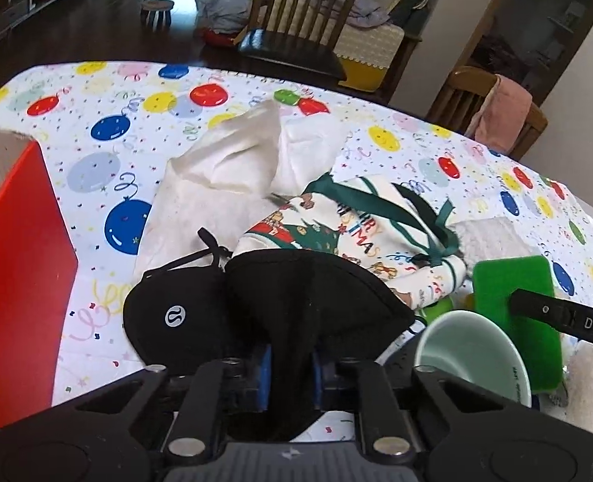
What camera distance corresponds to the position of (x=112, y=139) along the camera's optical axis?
0.941ft

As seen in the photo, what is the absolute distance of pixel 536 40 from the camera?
2.262 meters

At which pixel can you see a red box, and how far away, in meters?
(9,285), 0.112 meters

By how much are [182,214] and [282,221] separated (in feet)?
0.280

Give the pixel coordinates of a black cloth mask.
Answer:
(302, 303)

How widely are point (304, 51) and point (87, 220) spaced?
1.369 m

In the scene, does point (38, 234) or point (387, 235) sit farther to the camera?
point (387, 235)

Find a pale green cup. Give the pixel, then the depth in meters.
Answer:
(475, 359), 0.184 meters

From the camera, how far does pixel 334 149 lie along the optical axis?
34.1 cm

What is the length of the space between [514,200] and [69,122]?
1.855 feet

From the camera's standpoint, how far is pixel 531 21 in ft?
7.645

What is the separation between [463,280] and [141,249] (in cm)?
25.6

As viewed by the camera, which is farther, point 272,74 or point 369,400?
point 272,74

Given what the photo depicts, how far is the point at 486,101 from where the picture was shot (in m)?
0.873

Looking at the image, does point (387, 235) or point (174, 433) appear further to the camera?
point (387, 235)

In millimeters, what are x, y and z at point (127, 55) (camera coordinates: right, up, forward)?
(-1048, 1187, 1797)

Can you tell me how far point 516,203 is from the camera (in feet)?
1.416

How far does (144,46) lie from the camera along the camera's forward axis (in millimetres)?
1911

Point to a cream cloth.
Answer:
(218, 183)

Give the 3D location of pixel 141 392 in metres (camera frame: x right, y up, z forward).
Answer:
(-0.038, -0.036, 0.073)

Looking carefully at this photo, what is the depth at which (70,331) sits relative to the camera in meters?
0.178
